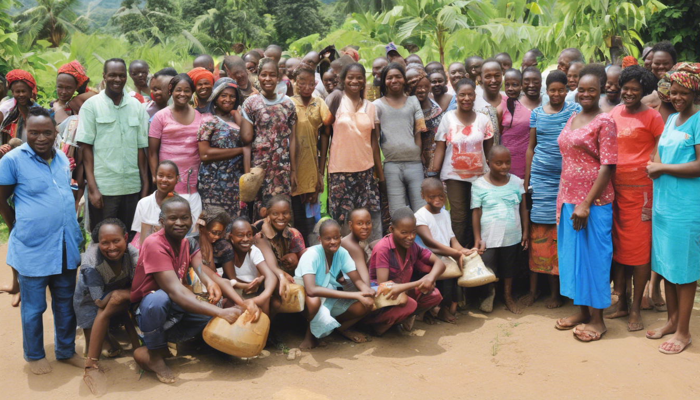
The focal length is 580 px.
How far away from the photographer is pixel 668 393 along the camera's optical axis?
12.1 feet

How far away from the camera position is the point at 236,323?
154 inches

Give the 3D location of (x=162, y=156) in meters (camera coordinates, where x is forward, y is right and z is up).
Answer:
(4.86, -1.58, 0.36)

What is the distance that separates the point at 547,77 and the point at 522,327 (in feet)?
7.20

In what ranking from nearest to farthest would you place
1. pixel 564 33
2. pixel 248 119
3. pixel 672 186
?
pixel 672 186
pixel 248 119
pixel 564 33

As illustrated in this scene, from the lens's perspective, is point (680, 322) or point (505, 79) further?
point (505, 79)

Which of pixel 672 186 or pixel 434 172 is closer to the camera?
pixel 672 186

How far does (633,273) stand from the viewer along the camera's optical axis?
4.90 metres

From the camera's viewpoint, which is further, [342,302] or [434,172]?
[434,172]

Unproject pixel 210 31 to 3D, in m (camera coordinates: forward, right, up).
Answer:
(30.22, -7.30, 8.83)

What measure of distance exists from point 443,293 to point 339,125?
1761 mm

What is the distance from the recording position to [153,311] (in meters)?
3.87

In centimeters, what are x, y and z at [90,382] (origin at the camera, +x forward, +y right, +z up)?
(383, -172, -121)

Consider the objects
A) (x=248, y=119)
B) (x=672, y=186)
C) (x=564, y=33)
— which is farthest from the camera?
(x=564, y=33)

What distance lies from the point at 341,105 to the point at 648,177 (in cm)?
259

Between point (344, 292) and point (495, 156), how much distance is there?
1843mm

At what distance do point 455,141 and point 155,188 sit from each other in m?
2.72

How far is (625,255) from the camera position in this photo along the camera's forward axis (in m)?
4.59

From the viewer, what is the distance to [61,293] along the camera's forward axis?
4.20 meters

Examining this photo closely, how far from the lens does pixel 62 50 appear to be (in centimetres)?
2098

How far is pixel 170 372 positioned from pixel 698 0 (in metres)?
9.92

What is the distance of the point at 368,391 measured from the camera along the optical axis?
3.76 meters

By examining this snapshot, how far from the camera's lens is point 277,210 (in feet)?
15.1
